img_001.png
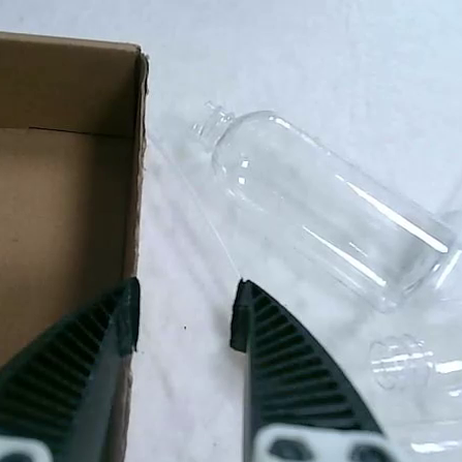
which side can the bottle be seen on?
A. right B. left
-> A.
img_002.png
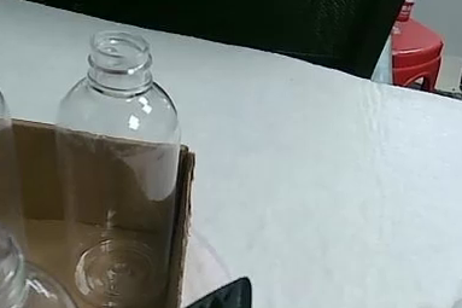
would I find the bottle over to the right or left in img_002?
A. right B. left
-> B.
